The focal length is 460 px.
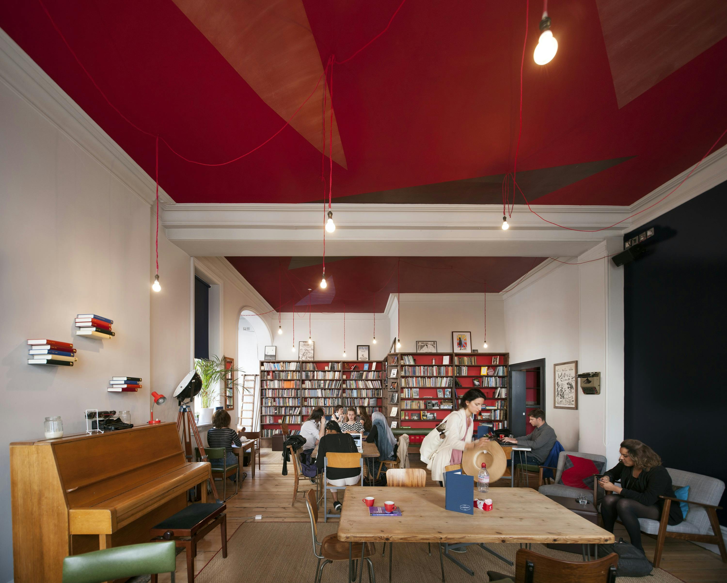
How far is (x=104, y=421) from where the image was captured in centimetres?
382

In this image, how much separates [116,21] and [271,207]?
115 inches

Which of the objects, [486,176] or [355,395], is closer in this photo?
[486,176]

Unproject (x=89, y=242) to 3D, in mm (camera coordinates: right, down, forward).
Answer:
(-2397, -430, 3986)

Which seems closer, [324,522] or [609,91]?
[609,91]

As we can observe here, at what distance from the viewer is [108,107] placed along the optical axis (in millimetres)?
3635

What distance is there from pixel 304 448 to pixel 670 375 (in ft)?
15.5

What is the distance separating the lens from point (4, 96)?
302 centimetres

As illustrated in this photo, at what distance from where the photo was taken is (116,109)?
3.65 meters

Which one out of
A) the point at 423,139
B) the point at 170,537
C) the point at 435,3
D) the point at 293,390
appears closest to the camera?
the point at 435,3

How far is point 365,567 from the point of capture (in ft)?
13.0

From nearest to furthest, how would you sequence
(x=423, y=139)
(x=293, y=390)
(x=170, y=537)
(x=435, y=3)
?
(x=435, y=3) < (x=170, y=537) < (x=423, y=139) < (x=293, y=390)

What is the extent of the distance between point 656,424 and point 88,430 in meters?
5.59

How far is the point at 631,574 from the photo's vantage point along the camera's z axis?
3.67 metres

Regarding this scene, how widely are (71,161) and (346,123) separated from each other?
2291 millimetres

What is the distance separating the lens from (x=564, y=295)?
738 centimetres

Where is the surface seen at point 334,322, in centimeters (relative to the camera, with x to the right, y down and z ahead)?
(-83, 88, 1318)

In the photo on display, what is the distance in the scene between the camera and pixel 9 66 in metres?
2.99

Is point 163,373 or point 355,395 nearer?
point 163,373

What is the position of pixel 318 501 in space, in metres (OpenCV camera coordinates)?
(-0.60, 2.76, 6.00)

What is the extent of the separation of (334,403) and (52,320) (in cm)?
959

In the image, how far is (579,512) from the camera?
424 centimetres

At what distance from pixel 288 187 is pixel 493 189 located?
2.32m
